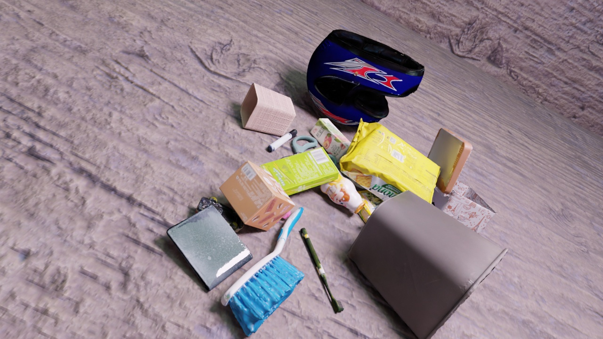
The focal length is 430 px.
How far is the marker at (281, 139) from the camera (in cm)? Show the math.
Edge pixels: (266, 151), (297, 130)
Physical size parallel to the image plane ≈ 9.0 cm
Size in the image = √((297 - 266)² + (151 - 130)²) = 37 px
Depth = focal length · physical size / size in the image = 430 · 9.0 / 37 = 104.6 cm
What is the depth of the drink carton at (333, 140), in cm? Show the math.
Edge pixels: (316, 122), (345, 153)
Physical size parallel to the image plane ≈ 11.4 cm
Size in the image = √((345 - 316)² + (153 - 122)²) = 42 px
Depth = focal length · physical size / size in the image = 430 · 11.4 / 42 = 116.7 cm
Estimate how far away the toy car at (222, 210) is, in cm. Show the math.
Edge pixels: (199, 201), (244, 224)
Physical size parallel to the image plane ≈ 9.1 cm
Size in the image = √((244 - 199)² + (224 - 201)²) = 51 px
Depth = focal length · physical size / size in the image = 430 · 9.1 / 51 = 76.7 cm
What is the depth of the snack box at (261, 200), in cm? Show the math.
Edge pixels: (234, 172), (278, 221)
Physical size parallel to the image plane ≈ 12.4 cm
Size in the image = √((278 - 234)² + (221 - 172)²) = 66 px
Depth = focal length · physical size / size in the image = 430 · 12.4 / 66 = 80.8 cm
